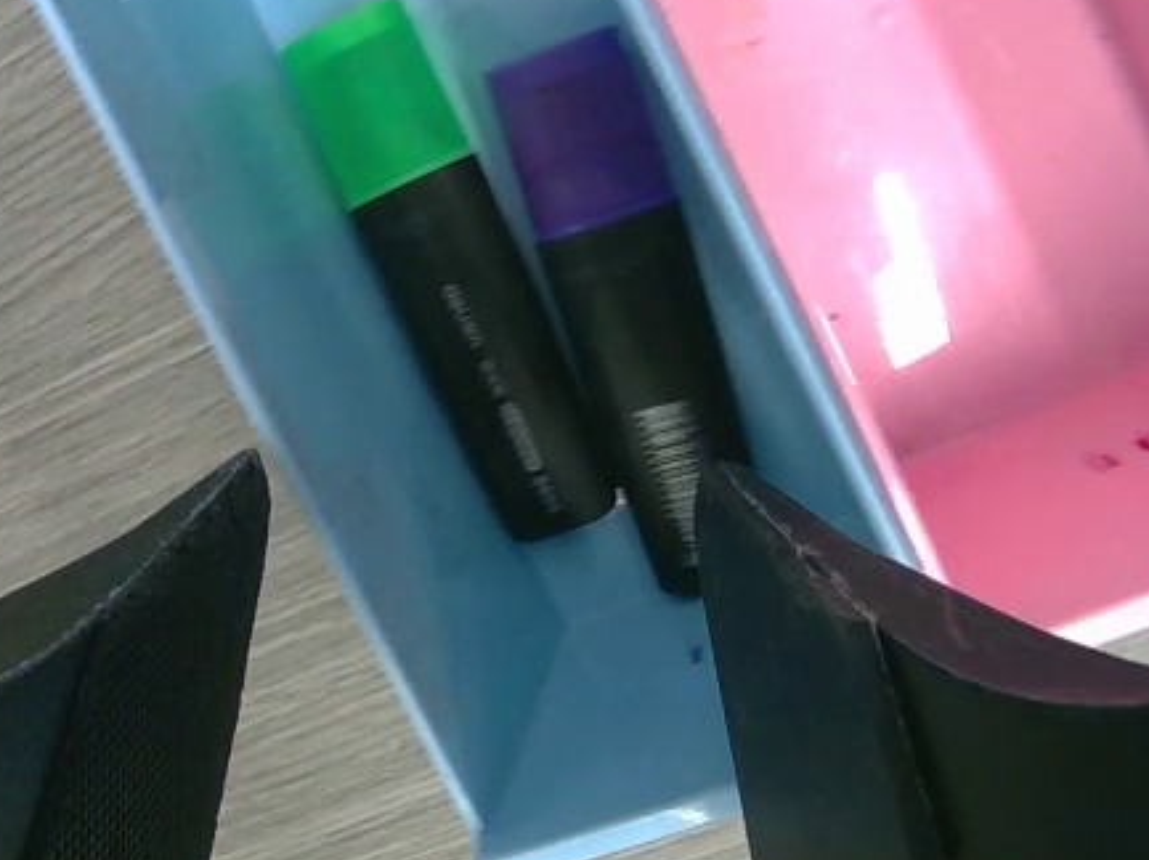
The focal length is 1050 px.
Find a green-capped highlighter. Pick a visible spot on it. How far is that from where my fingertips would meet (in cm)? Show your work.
Where the fingertips would meet: pixel (490, 476), depth ≈ 14.9 cm
Green-capped highlighter: pixel (372, 102), depth ≈ 18.9 cm
Forward = object depth − fingertip depth = 18.9 − 14.9 = 4.0 cm
Right of the fingertips ≈ -2.2 cm
Down from the fingertips ≈ -6.3 cm
Total distance = √(forward² + right² + down²) = √(4.0² + (-2.2)² + (-6.3)²) = 7.8 cm
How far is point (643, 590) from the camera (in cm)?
21.2
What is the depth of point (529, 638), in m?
0.196
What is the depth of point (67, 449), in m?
0.233
